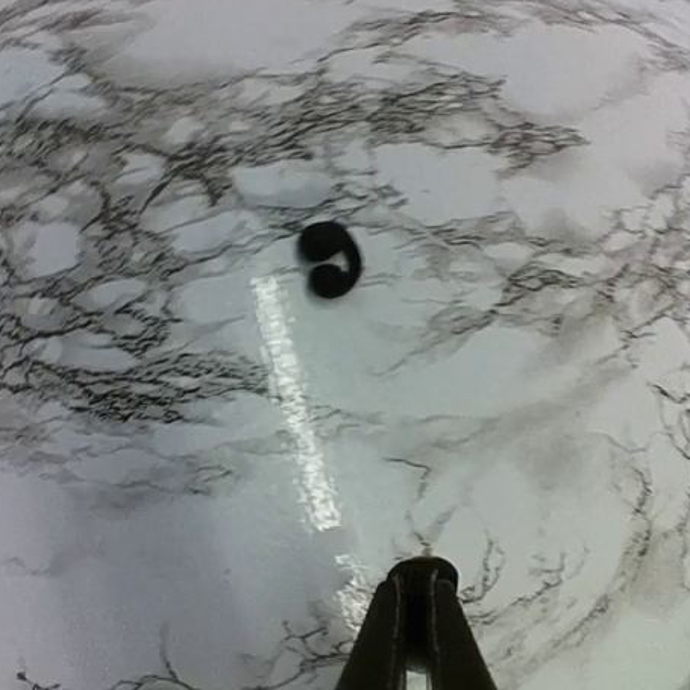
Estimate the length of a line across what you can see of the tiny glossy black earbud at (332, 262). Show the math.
Real size ~ 2.6 cm
Endpoints: (320, 223), (342, 294)
Apparent size = sqrt((342 - 320)**2 + (294 - 223)**2) = 74 px
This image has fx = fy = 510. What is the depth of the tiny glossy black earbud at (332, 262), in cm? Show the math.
Distance from the camera = focal length * real size / apparent size = 510 * 2.6 / 74 = 17.9 cm
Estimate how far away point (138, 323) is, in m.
0.153
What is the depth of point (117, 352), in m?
0.148
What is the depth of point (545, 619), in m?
0.166
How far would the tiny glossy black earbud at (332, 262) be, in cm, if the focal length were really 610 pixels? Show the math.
Distance from the camera = focal length * real size / apparent size = 610 * 2.6 / 74 = 21.4 cm
